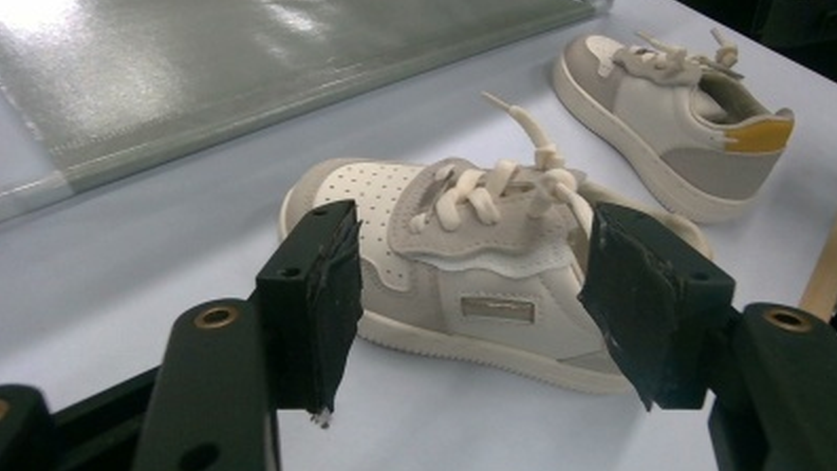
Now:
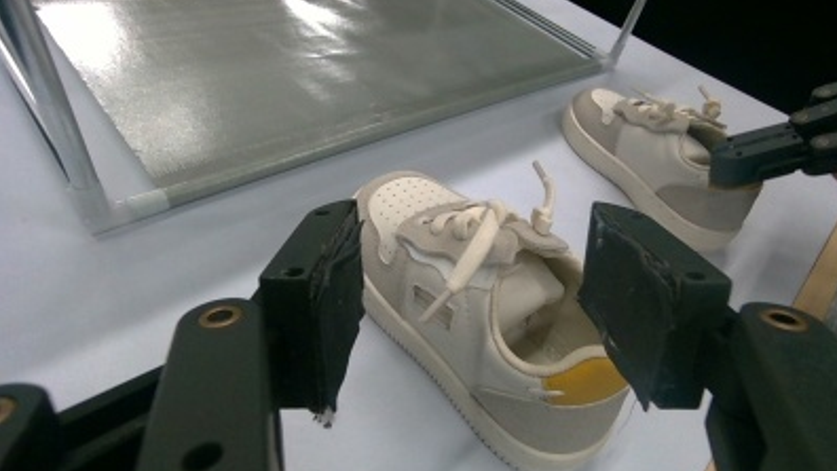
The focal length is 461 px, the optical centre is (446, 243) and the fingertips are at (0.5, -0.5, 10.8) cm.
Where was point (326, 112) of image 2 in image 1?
[275, 69]
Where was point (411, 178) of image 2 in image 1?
[367, 164]
